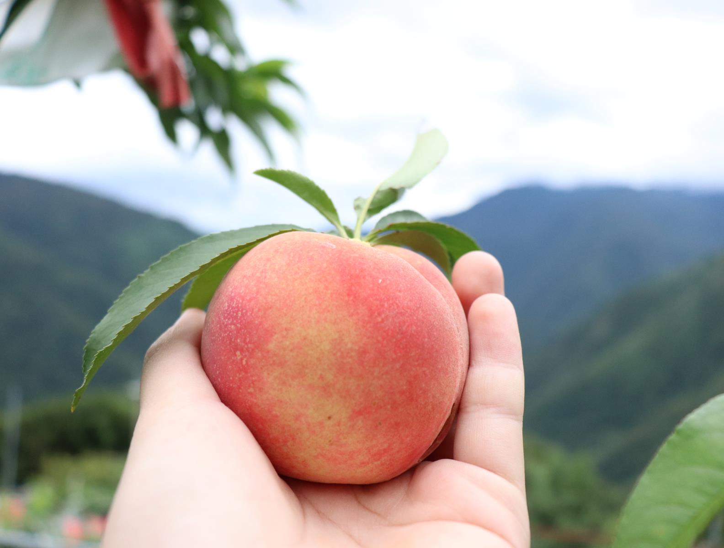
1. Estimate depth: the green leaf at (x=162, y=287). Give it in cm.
about 29.8 centimeters
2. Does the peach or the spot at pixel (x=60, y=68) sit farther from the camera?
the spot at pixel (x=60, y=68)
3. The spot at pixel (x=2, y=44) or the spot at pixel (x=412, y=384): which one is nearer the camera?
the spot at pixel (x=412, y=384)
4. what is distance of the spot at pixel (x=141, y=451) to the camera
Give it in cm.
about 29.2 centimeters
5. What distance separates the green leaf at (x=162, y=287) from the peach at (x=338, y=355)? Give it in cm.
about 5.7 centimeters
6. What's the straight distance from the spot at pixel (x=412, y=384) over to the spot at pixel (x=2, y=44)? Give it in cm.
about 23.1 centimeters
